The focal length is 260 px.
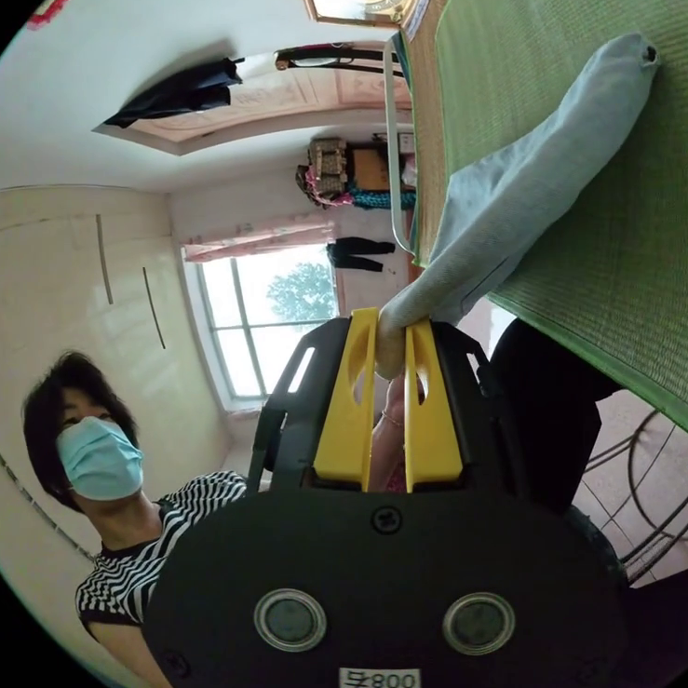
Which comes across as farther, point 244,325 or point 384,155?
point 244,325

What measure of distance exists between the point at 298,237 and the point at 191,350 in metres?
2.61

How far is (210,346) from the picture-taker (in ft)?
14.95

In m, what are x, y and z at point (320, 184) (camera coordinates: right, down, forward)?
(-0.296, -1.637, 2.462)

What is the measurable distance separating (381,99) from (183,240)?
3482 mm

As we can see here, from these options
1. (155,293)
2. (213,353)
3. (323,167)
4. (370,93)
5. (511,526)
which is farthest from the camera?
(213,353)

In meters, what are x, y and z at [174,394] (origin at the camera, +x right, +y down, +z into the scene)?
(-2.637, 0.800, 3.689)

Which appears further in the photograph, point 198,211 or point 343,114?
point 198,211

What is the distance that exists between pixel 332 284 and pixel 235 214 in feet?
5.83

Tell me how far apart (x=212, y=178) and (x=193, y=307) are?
2062mm

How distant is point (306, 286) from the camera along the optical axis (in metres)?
4.00

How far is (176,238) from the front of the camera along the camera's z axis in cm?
360.1

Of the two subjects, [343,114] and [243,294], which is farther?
[243,294]

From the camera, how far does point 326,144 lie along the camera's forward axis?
7.475 feet

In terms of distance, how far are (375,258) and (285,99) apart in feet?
7.69

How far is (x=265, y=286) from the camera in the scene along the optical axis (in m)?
4.07

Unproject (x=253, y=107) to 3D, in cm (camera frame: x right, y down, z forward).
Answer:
(-84.6, -188.4, 158.8)

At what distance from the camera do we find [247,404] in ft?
16.62

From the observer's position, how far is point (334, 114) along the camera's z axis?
1.85 m

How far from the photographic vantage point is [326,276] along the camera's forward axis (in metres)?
3.89

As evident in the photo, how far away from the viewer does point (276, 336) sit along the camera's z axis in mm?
4500

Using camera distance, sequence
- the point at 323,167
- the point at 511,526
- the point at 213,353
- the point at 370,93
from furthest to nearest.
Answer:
the point at 213,353, the point at 323,167, the point at 370,93, the point at 511,526

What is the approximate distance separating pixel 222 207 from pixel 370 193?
2.20 m
